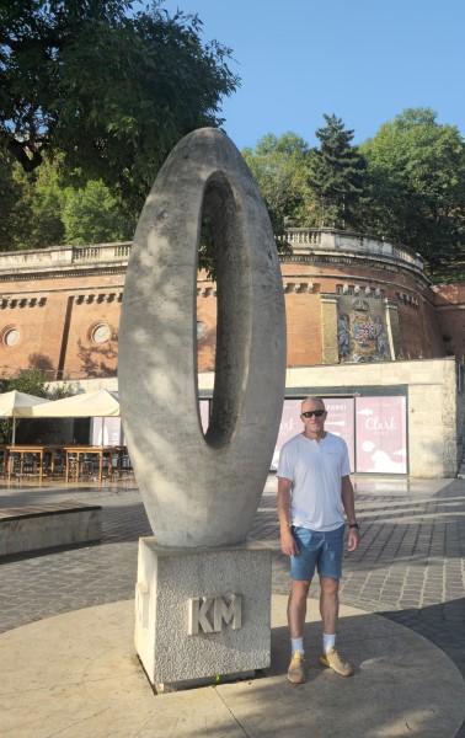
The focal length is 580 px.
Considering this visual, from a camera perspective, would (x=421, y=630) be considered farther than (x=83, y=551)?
No

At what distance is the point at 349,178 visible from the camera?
4341 cm

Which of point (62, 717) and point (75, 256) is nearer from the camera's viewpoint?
point (62, 717)

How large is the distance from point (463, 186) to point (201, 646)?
4892 cm

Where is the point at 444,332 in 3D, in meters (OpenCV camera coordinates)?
(14.68, -2.51, 40.25)

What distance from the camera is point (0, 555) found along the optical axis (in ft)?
24.3

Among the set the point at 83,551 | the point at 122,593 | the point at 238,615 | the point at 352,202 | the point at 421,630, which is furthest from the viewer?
the point at 352,202

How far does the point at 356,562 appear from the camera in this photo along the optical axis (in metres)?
7.02

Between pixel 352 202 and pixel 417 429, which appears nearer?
pixel 417 429

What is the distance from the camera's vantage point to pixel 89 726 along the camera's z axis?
2.93 meters

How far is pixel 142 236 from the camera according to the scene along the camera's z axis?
12.9 ft

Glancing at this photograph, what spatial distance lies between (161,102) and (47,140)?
238 cm

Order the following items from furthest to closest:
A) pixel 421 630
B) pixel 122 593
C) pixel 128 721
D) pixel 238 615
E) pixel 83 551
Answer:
1. pixel 83 551
2. pixel 122 593
3. pixel 421 630
4. pixel 238 615
5. pixel 128 721

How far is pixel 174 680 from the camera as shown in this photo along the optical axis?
3.39 m

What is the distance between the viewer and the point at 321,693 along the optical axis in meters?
3.32

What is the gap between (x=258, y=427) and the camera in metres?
3.83

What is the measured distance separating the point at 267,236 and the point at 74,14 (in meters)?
7.52

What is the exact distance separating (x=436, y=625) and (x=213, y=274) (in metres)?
7.91

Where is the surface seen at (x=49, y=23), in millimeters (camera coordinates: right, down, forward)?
(-2987, -5642, 9516)

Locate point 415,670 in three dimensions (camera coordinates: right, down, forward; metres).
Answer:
(1.14, 1.89, 3.65)

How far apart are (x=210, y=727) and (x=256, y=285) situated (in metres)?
2.58

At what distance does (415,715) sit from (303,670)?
683mm

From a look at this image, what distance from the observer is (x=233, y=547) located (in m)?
3.67
